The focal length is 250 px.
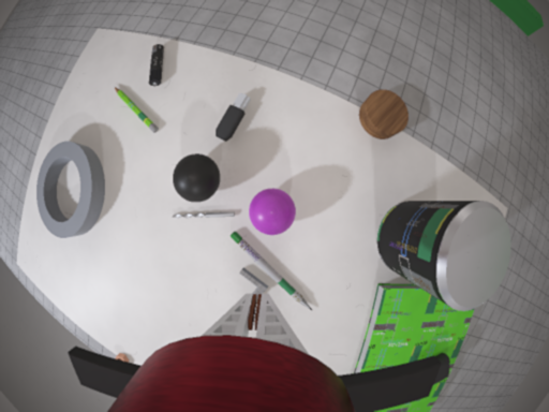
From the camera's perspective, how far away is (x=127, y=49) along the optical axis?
0.230 metres

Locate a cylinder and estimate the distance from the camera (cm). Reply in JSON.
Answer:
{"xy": [383, 114], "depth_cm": 20.3}

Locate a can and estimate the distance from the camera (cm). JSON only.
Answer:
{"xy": [447, 248], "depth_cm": 11.8}

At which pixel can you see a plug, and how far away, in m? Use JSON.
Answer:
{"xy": [232, 118], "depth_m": 0.216}

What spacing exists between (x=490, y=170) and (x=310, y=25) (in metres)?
0.276

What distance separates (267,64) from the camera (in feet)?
0.744

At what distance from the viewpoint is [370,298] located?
228mm

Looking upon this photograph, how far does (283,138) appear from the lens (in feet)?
0.747

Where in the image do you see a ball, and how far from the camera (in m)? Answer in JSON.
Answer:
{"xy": [271, 211], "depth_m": 0.189}

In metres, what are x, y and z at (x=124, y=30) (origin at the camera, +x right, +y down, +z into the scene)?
(-0.199, -0.233, 0.230)

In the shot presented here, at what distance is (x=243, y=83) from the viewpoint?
0.227 meters

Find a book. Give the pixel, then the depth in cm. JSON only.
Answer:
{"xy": [411, 334], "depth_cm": 21.2}

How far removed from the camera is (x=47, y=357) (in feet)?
3.989

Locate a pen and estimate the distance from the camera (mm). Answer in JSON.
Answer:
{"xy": [268, 268], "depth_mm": 223}

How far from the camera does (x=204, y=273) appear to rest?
232 millimetres

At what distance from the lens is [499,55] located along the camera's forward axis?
217mm

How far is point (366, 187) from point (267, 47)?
177 mm

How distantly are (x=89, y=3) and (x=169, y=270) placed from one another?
45.1cm

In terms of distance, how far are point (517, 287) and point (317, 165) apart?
350 mm

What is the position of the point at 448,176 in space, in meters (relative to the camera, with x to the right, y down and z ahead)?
(0.191, -0.032, 0.224)
